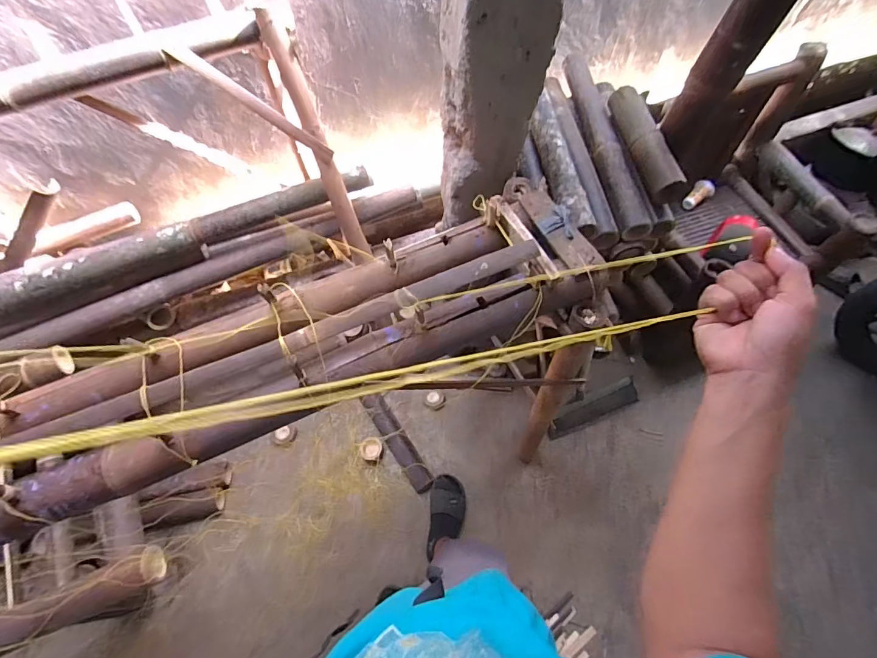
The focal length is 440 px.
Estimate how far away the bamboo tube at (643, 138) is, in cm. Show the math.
Opposite edges: (618, 88), (674, 201)
True span ≈ 28.4 cm
Apparent span = √((674 - 618)² + (201 - 88)²) = 126 px
Depth = focal length · true span / apparent span = 440 · 28.4 / 126 = 99.2 cm
